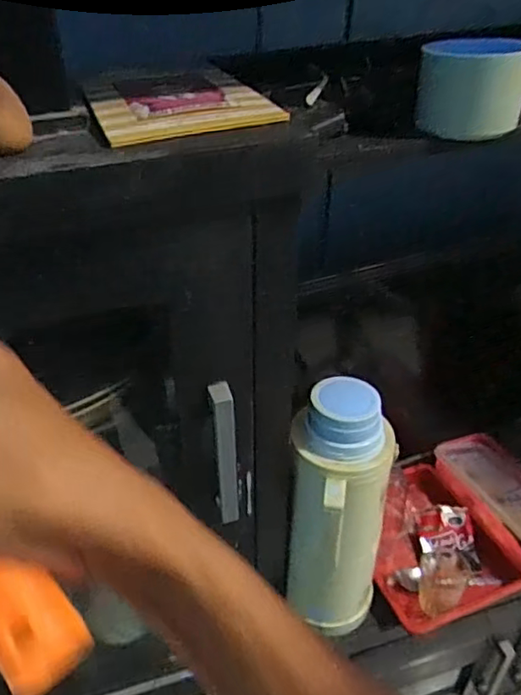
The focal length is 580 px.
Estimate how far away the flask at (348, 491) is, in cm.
74.5
